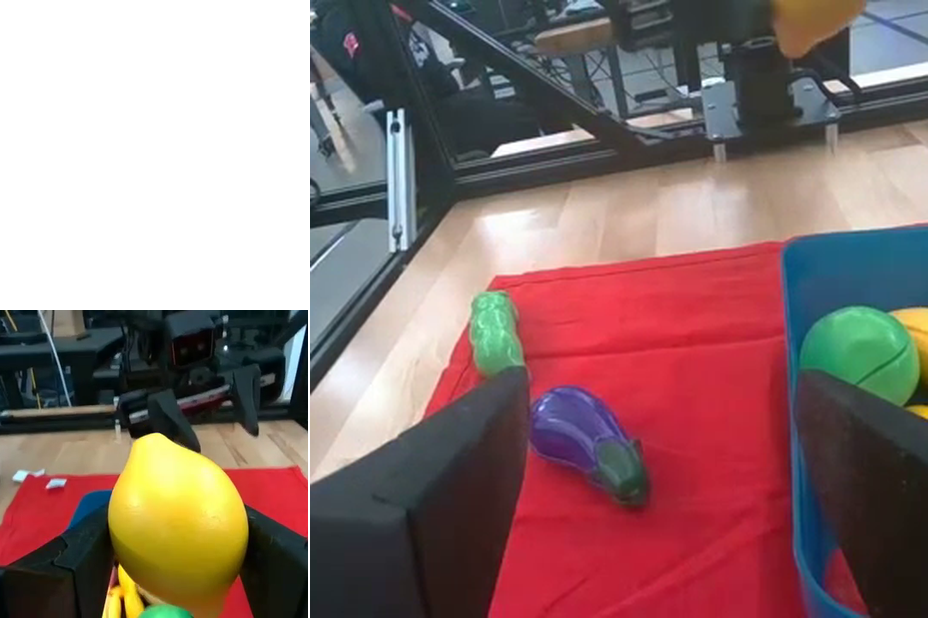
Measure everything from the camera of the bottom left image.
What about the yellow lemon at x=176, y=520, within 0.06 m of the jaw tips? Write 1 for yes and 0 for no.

1

